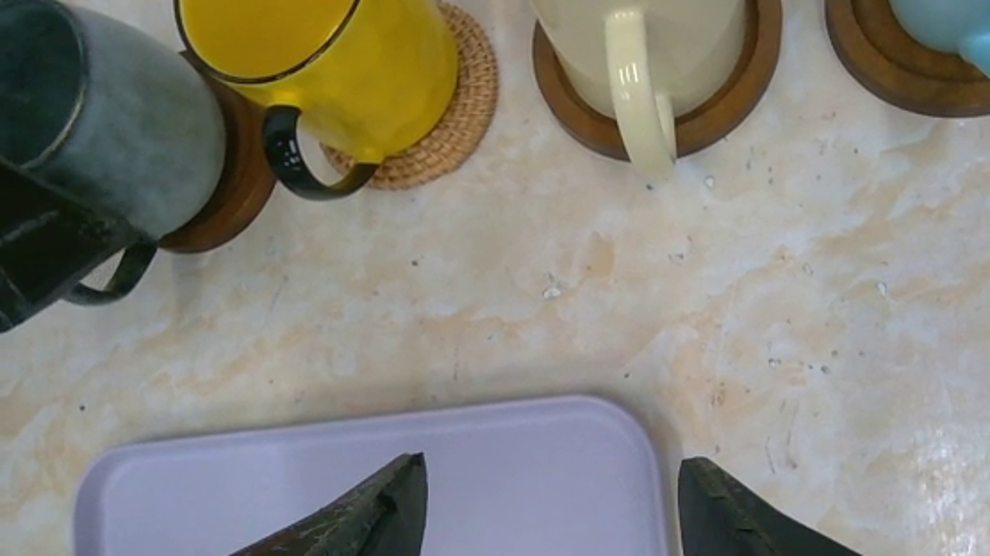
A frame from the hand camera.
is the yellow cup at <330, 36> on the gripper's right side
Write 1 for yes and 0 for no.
0
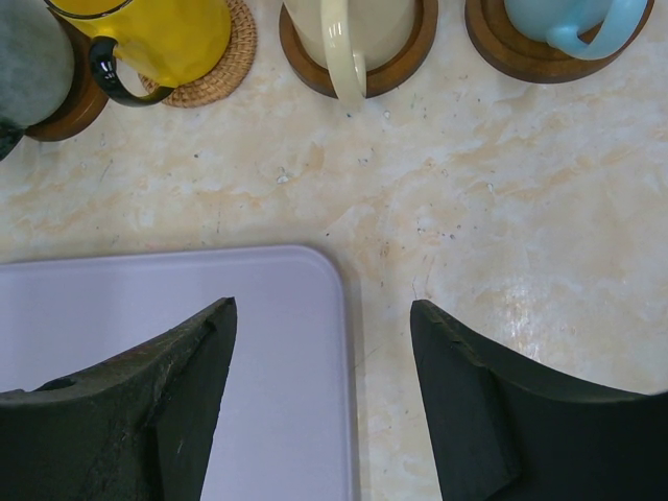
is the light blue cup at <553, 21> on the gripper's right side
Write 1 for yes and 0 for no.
1
